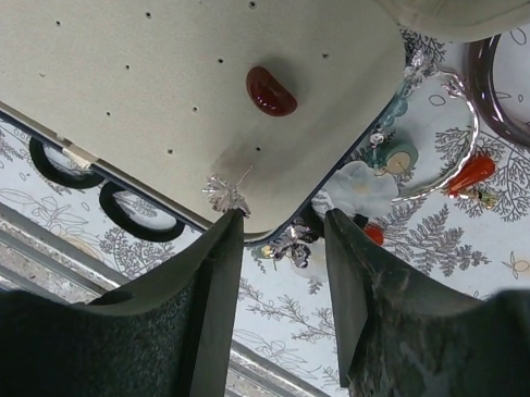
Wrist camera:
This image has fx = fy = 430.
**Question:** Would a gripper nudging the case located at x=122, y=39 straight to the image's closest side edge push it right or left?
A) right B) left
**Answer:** B

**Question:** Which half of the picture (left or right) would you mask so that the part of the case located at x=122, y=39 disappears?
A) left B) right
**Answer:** A

